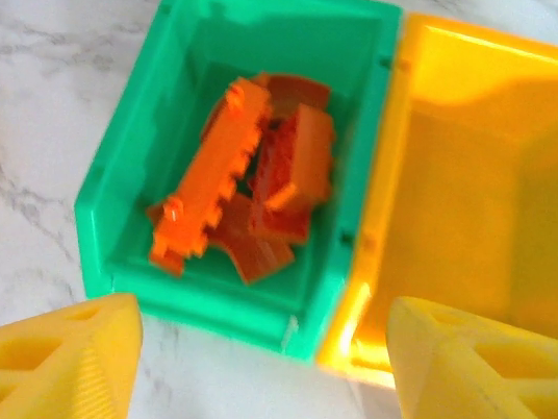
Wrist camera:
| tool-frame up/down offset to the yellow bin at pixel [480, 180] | down by 51 mm |
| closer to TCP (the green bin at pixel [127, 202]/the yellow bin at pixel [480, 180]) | green bin |
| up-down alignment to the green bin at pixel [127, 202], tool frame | down by 35 mm |
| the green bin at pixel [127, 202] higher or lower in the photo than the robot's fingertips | higher |
